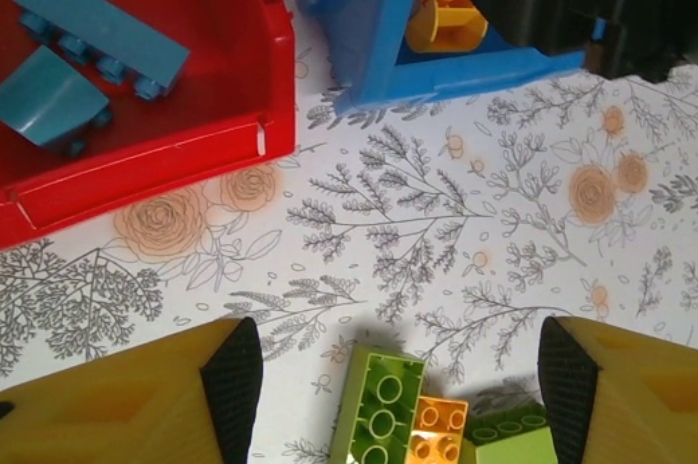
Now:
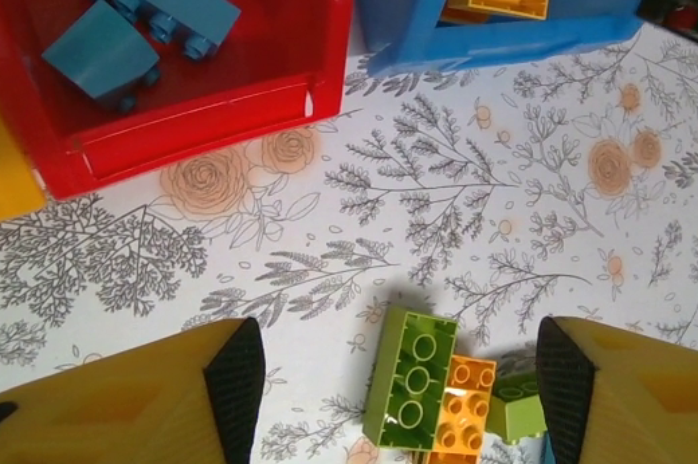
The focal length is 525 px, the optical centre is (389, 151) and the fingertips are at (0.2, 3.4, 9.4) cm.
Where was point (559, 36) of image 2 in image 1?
[531, 65]
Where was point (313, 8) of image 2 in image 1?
[258, 49]
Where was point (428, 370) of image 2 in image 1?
[394, 413]
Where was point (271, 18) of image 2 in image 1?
[228, 55]
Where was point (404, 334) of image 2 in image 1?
[367, 376]
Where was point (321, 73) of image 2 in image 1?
[270, 112]
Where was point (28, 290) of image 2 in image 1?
out of view
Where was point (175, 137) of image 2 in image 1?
[122, 181]
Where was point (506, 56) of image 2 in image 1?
[477, 87]
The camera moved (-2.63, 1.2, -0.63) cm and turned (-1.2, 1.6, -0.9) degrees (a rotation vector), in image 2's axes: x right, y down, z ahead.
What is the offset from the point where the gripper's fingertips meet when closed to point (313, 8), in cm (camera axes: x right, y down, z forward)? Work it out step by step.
Same point in image 1: (258, 49)
Lens distortion: small
With the camera's turn undone = (258, 49) rotated by (1.2, -1.6, 0.9) degrees = (243, 35)
Parallax in x = 243 - 313 = -70 px
Pixels from centre = 243 - 389 = -146 px
Depth = (focal length · move right - pixels from centre · move ahead) / parallax = (525 · (-2.63) - (-146) · (-0.63)) / (-70) = (-1380.75 - 91.98) / (-70) = -1472.73 / (-70) = 21.0 cm
Right of the camera = (x - centre x) · depth / focal length = (313 - 389) · 21.0 / 525 = -3.0 cm
Down from the camera = (y - centre y) · depth / focal length = (8 - 151) · 21.0 / 525 = -5.7 cm
From the fingertips = (right, down, depth) - fingertips = (-3.0, -5.7, 21.0) - (0.2, 3.4, 9.4) = (-3.2, -9.1, 11.6) cm
Between the fingers? no
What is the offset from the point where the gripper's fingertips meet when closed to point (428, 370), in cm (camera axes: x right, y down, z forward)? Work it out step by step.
Same point in image 1: (394, 413)
Lens distortion: small
With the camera's turn undone = (394, 413) rotated by (1.2, -1.6, 0.9) degrees = (375, 399)
Parallax in x = 375 - 428 = -53 px
Pixels from centre = 375 - 389 = -14 px
Depth = (focal length · move right - pixels from centre · move ahead) / parallax = (525 · (-2.63) - (-14) · (-0.63)) / (-53) = (-1380.75 - 8.82) / (-53) = -1389.57 / (-53) = 26.2 cm
Right of the camera ≈ 2.0 cm
Down from the camera ≈ 11.1 cm
From the fingertips = (right, down, depth) - fingertips = (2.0, 11.1, 26.2) - (0.2, 3.4, 9.4) = (1.8, 7.7, 16.8) cm
Between the fingers? no
